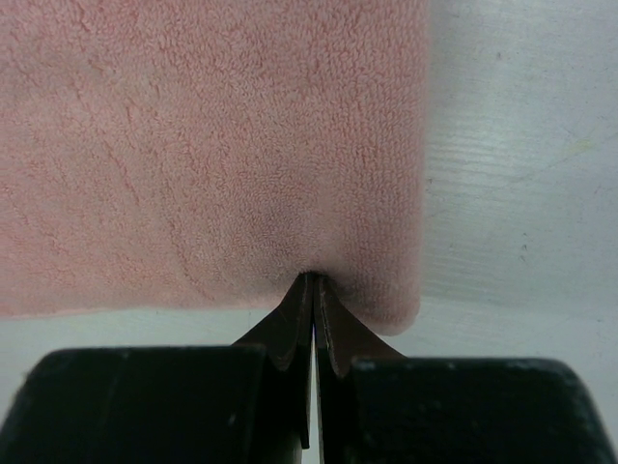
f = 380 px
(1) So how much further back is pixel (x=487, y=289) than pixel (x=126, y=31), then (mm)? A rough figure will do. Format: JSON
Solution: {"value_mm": 50}
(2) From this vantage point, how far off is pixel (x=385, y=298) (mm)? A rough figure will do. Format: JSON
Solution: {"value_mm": 146}
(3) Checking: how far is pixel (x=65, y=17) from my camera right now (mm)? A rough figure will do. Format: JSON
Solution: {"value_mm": 102}
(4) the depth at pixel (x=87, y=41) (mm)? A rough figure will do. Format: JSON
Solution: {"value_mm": 105}
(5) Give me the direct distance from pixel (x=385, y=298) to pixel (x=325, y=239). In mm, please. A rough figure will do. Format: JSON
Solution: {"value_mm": 35}
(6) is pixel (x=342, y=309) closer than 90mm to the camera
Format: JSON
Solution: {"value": false}
